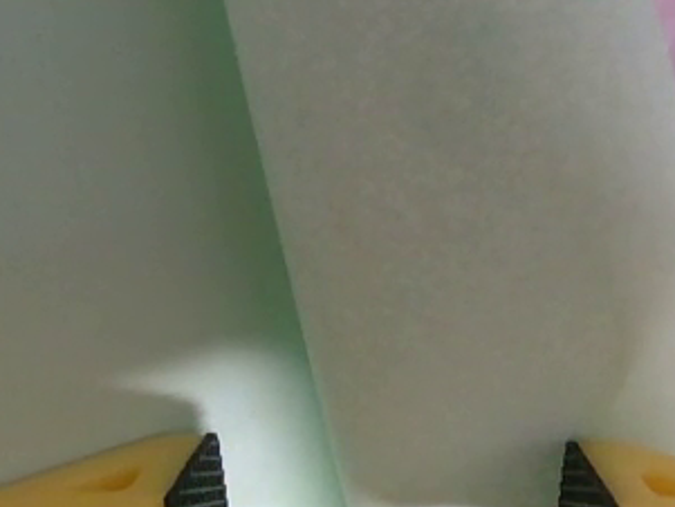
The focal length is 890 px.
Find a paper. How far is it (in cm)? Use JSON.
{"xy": [492, 196], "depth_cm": 8.4}
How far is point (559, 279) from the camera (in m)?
0.088
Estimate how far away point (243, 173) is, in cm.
8.7
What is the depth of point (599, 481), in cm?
8.2
